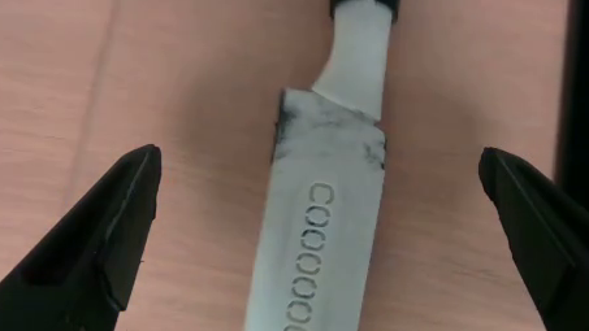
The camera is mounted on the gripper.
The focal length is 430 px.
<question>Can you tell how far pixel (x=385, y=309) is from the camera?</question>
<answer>17.0 cm</answer>
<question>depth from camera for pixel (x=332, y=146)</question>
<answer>16.3 cm</answer>
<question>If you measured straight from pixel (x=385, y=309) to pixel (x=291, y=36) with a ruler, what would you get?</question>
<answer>12.6 cm</answer>
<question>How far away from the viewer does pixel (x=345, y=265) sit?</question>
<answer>15.9 cm</answer>
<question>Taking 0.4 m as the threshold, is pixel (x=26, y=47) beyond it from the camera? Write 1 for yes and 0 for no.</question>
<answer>0</answer>
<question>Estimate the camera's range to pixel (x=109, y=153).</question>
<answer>19.2 cm</answer>
